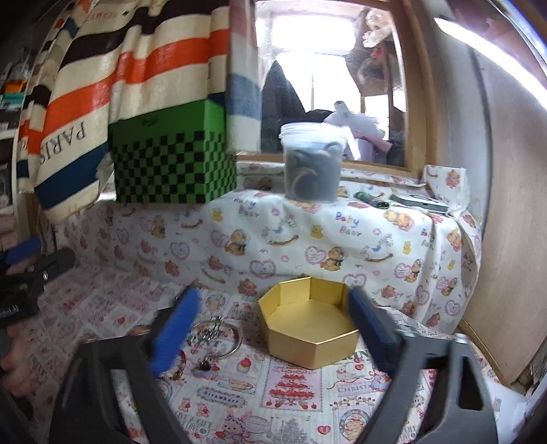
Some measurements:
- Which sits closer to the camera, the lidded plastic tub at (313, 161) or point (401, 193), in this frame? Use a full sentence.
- Of the two, the lidded plastic tub at (313, 161) and point (401, 193), the one nearest the camera is the lidded plastic tub at (313, 161).
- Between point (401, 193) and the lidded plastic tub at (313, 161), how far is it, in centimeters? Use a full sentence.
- The straight-line distance between the lidded plastic tub at (313, 161) and point (401, 193) is 18 cm.
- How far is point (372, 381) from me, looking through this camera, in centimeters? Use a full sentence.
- Seen from the camera, point (372, 381) lies at a depth of 15 cm.
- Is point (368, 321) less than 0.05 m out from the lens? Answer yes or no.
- No.
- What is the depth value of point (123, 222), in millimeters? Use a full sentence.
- The distance from the camera to point (123, 222) is 303 mm.
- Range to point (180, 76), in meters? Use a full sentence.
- In this image, the depth of point (180, 76) is roughly 0.29 m.
